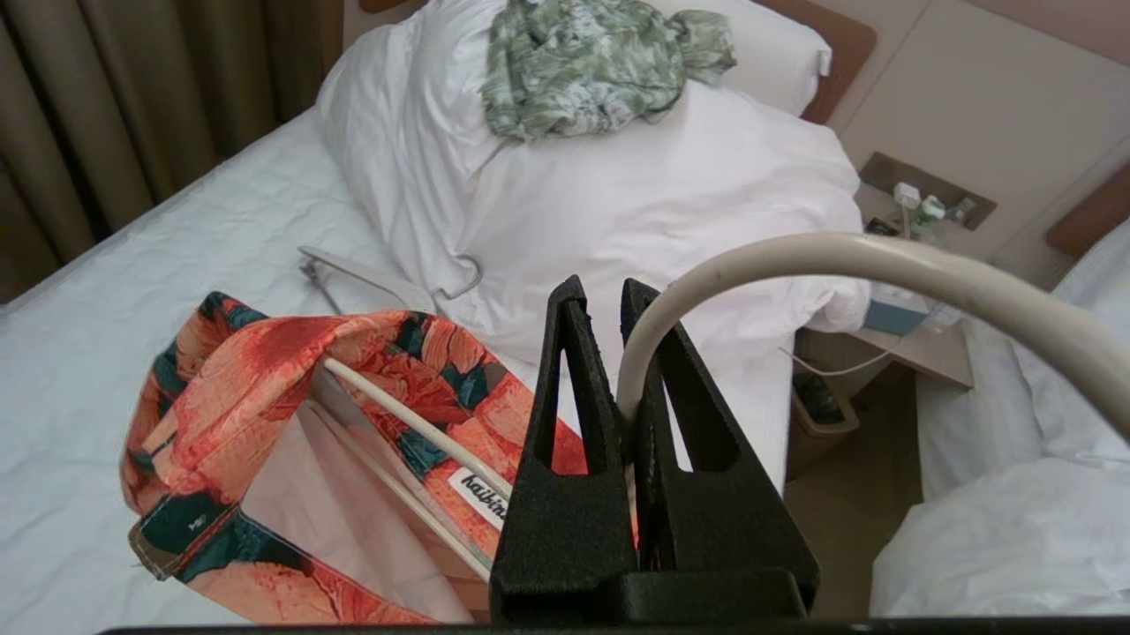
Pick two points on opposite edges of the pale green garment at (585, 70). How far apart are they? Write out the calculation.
Physical size ≈ 40.1 cm
Endpoints: (488, 70), (726, 70)
Size in pixels = 726 - 488 = 238 px
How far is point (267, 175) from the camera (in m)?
1.10
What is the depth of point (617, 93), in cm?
83.9
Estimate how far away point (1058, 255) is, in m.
1.54
